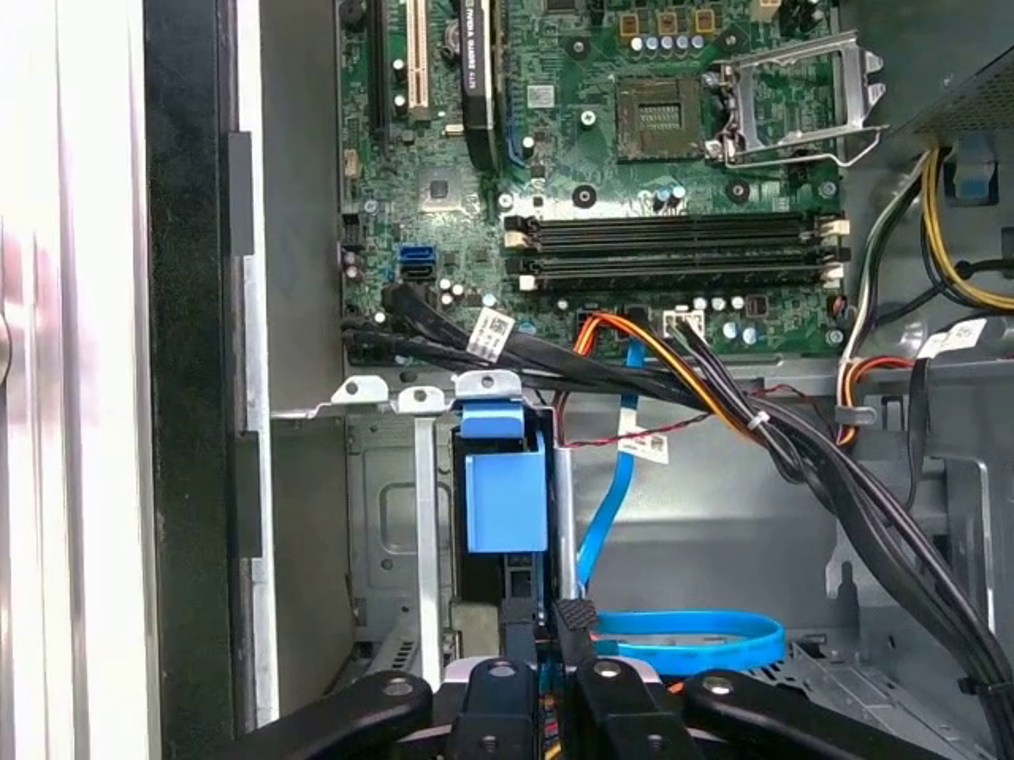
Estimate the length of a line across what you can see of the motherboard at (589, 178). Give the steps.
Physical span ~ 24.2 cm
Edges: (341, 178), (838, 178)
Apparent span = 838 - 341 = 497 px
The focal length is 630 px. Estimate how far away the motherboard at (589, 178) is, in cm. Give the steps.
Distance from the camera = focal length * physical span / apparent span = 630 * 24.2 / 497 = 30.7 cm
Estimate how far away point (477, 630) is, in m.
0.169
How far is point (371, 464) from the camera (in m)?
0.322
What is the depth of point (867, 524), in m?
0.206
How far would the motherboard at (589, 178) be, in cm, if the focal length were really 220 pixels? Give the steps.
Distance from the camera = focal length * physical span / apparent span = 220 * 24.2 / 497 = 10.7 cm
